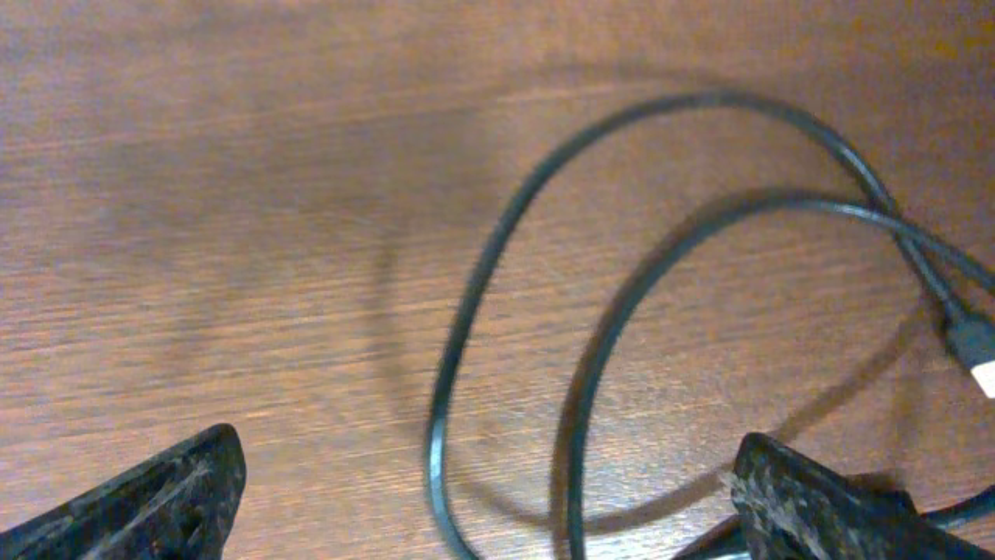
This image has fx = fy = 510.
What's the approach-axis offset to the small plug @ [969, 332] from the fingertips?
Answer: 3.9 in
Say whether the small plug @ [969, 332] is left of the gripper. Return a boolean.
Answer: False
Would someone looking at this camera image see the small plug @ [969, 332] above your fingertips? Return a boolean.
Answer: True
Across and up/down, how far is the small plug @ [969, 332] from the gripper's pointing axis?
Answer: 7.4 in to the right; 1.2 in down
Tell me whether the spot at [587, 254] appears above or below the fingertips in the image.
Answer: Above
